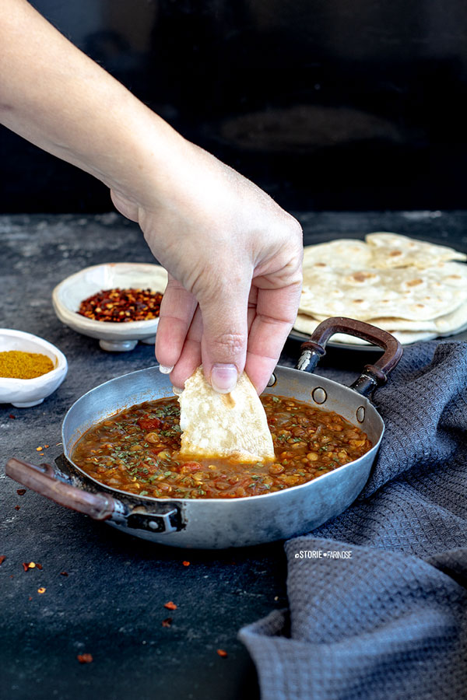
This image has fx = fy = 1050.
Prompt: Depth-wise, the white bowl @ (109, 281) or the metal pan: which comes first?
[a] the white bowl
[b] the metal pan
Response: b

Prompt: Estimate the distance from the camera to the piece of flatbread @ (223, 421).
[a] 28.0 inches
[b] 14.7 inches
Response: a

Prompt: From where the camera is, is pixel (1, 427) the more distant one compared to pixel (32, 284)?
[a] Yes
[b] No
Response: b

Prompt: What distance is pixel (215, 264) from the camera at?
[a] 11.4 inches
[b] 24.3 inches
Response: b

Prompt: What's the depth to pixel (132, 281)?
[a] 26.8 inches
[b] 40.6 inches
Response: b

